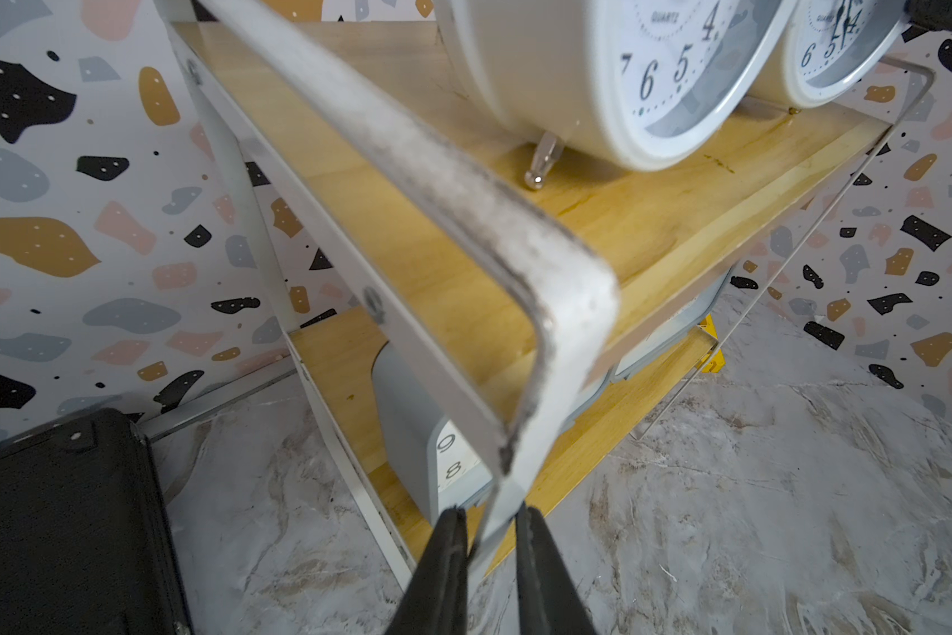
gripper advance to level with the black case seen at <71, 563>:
8.7 cm
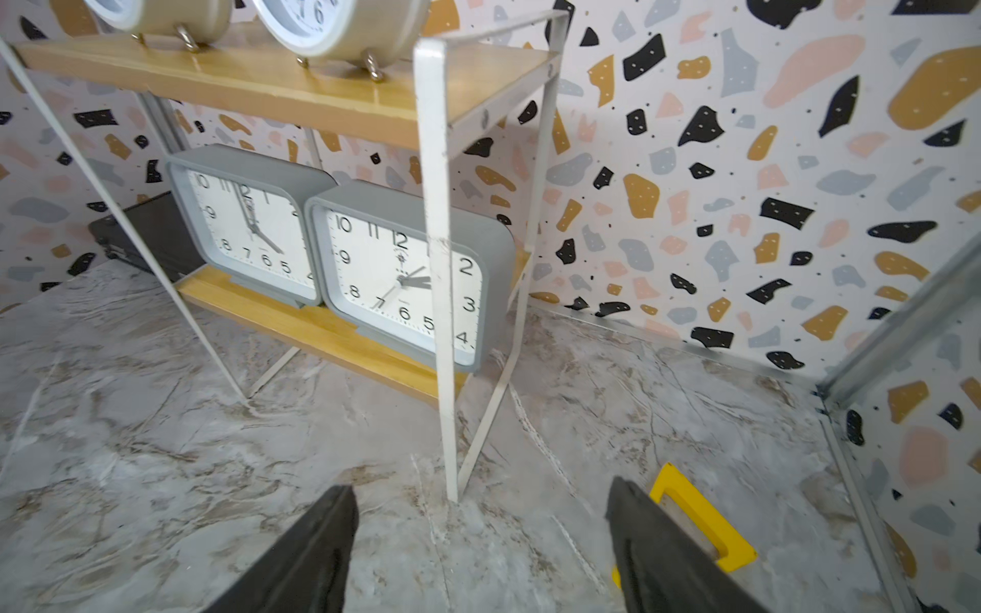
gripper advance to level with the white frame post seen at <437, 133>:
7.9 cm
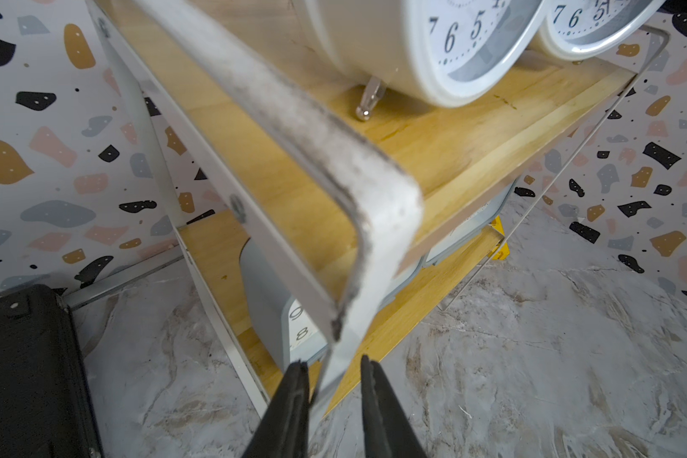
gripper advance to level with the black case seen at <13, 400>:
8.8 cm
